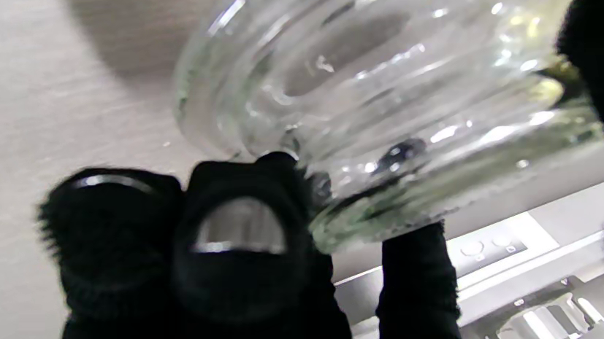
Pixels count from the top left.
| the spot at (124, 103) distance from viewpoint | 11.8 cm |
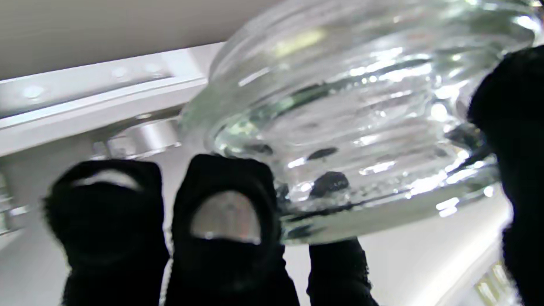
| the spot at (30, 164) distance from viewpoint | 32.8 cm |
